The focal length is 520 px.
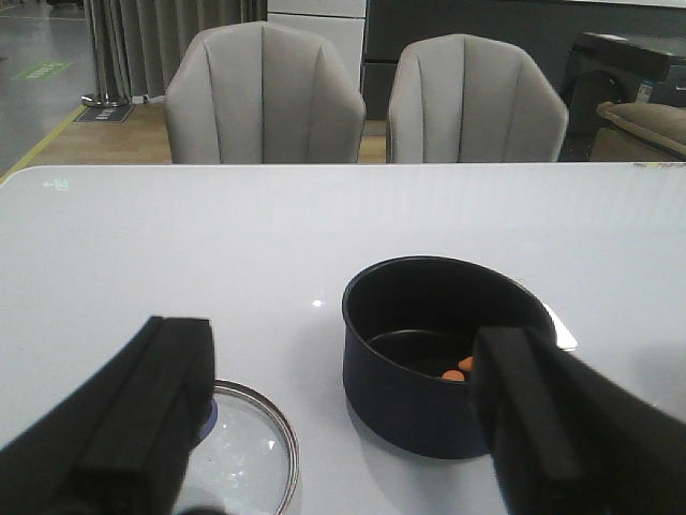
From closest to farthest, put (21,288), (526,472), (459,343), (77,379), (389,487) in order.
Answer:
(526,472)
(389,487)
(77,379)
(459,343)
(21,288)

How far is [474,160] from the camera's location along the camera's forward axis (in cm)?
145.0

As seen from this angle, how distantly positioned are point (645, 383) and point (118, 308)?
1.695 feet

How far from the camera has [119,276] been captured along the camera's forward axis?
0.593m

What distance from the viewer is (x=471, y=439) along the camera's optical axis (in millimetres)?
382

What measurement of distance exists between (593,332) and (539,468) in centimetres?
53.5

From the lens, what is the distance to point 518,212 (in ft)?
2.644

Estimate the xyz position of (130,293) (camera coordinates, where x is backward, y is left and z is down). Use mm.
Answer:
(-566, 229, 64)

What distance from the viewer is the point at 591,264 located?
68.4 cm

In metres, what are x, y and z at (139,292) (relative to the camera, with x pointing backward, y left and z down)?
(-0.567, 0.219, 0.063)

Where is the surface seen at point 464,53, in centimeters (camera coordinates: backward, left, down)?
(-140.6, -32.1, -48.0)

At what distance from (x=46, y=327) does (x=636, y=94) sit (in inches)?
82.27

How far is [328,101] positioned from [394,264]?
2.951ft

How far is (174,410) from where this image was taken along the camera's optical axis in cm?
8.8

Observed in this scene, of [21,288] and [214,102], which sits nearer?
[21,288]

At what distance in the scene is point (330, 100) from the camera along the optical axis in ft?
4.278

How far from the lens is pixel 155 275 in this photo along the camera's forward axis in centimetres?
59.7

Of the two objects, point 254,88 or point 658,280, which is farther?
point 254,88

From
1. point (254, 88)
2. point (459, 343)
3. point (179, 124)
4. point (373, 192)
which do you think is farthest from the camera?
point (254, 88)

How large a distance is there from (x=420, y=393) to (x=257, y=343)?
0.196 metres

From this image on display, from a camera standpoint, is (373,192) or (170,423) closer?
(170,423)

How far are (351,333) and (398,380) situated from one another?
51 millimetres

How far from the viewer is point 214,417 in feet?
1.352
